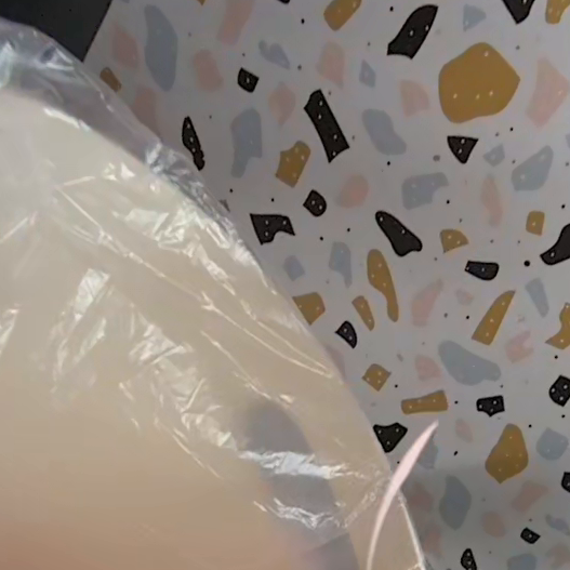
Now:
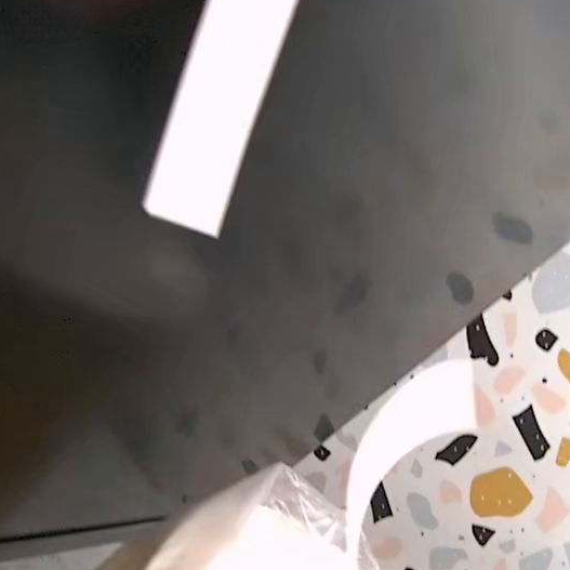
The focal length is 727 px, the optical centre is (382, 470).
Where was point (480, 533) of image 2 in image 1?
[459, 146]
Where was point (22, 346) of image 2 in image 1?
out of view
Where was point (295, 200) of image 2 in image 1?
out of view
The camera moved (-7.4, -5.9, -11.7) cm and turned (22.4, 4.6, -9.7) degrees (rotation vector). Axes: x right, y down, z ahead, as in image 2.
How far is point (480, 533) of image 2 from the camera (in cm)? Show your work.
Match in image 1: (459, 146)
Lens distortion: small, but non-square pixels can throw off triangulation
Depth by eye ~ 80.8 cm
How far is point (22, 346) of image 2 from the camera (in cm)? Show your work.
Match in image 1: out of view, so can't triangulate
Depth by eye ~ 17.9 cm
